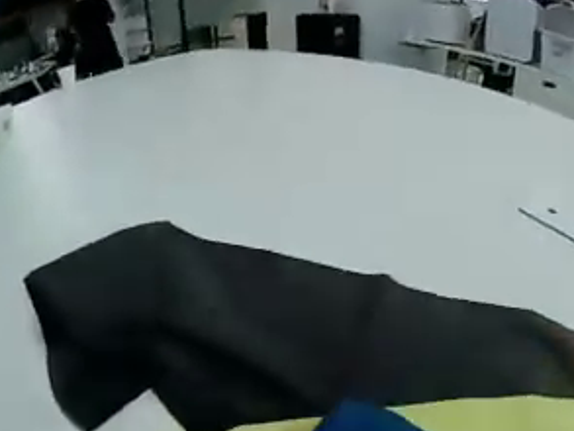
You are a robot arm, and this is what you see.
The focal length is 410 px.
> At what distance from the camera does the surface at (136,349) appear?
18.9 centimetres
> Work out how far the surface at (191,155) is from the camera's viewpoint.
45.4 centimetres
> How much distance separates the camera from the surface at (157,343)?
18.8 centimetres
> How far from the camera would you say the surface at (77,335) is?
18.8 centimetres
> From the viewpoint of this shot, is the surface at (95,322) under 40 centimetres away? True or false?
true
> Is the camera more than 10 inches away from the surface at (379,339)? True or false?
false
